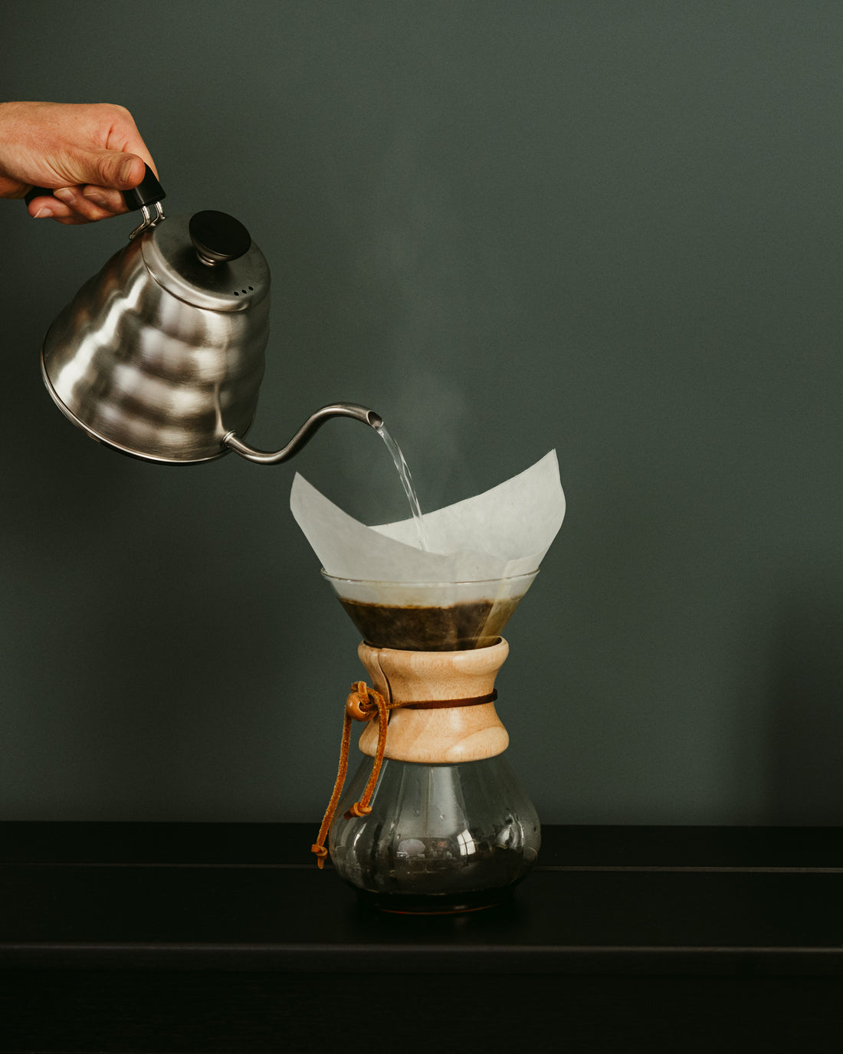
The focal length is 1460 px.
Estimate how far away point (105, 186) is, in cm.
94.9
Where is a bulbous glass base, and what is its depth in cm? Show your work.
Position in the image: (436, 835)
Endpoints: (329, 845), (539, 826)
Size in the image = √((539 − 329)² + (845 − 826)²) = 211 px
True size ≈ 13.2 cm
Depth = focal length × true size ÷ size in the image = 1460 × 13.2 ÷ 211 = 91.3 cm
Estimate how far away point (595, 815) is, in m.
1.17
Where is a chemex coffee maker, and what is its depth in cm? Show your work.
Position in the image: (432, 694)
Endpoints: (419, 913), (441, 508)
Size in the image = √((441 − 419)² + (913 − 508)²) = 406 px
True size ≈ 25.4 cm
Depth = focal length × true size ÷ size in the image = 1460 × 25.4 ÷ 406 = 91.3 cm
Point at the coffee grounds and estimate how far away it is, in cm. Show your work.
Position in the image: (432, 624)
Endpoints: (354, 624), (508, 620)
Size in the image = √((508 − 354)² + (624 − 620)²) = 154 px
True size ≈ 9.6 cm
Depth = focal length × true size ÷ size in the image = 1460 × 9.6 ÷ 154 = 91.0 cm
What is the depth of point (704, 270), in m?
1.14
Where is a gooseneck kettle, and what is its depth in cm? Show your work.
Position in the image: (173, 340)
Endpoints: (129, 192), (208, 458)
Size in the image = √((208 − 129)² + (458 − 192)²) = 277 px
True size ≈ 17.5 cm
Depth = focal length × true size ÷ size in the image = 1460 × 17.5 ÷ 277 = 92.2 cm
